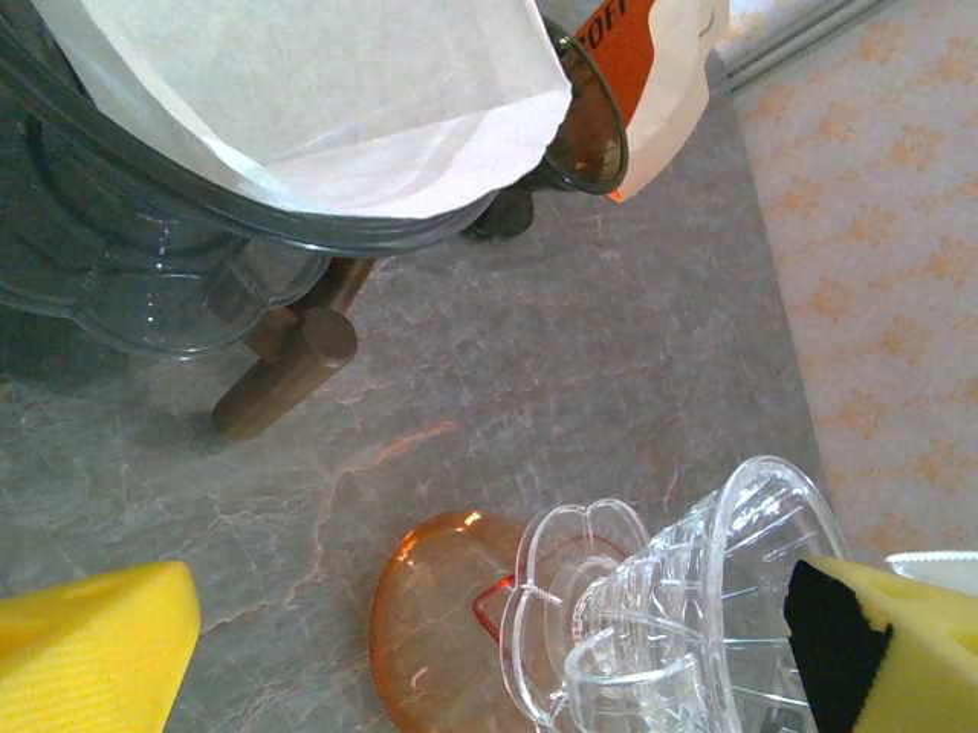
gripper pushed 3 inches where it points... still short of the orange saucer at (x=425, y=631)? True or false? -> True.
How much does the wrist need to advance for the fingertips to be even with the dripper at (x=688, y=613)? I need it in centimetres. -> 4.2
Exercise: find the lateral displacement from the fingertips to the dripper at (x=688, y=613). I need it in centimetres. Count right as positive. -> 5.1
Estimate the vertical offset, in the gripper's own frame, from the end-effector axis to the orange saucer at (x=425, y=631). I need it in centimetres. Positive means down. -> 15.7
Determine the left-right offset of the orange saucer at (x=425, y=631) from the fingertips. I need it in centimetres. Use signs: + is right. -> -2.9
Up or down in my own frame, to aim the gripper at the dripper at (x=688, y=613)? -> down
